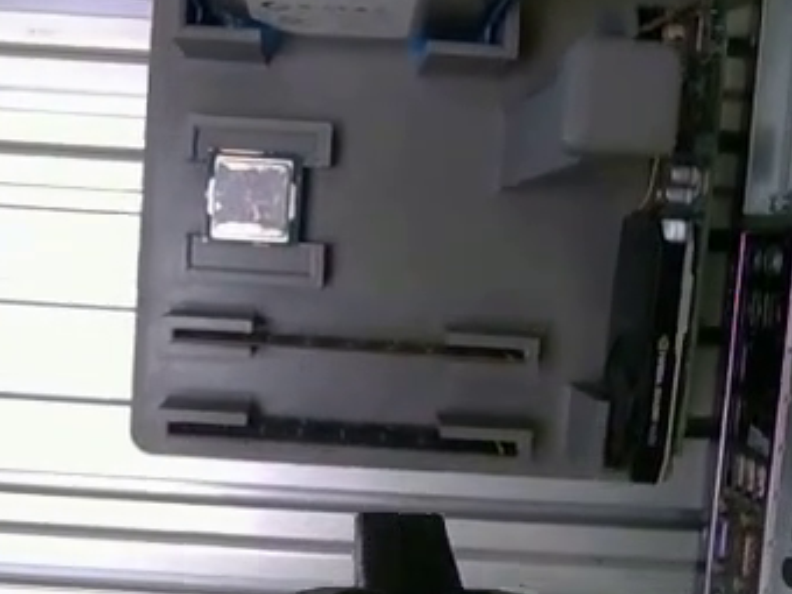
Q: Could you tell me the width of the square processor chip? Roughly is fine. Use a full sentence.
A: A gripper closing on the square processor chip needs an opening of about 33 mm.
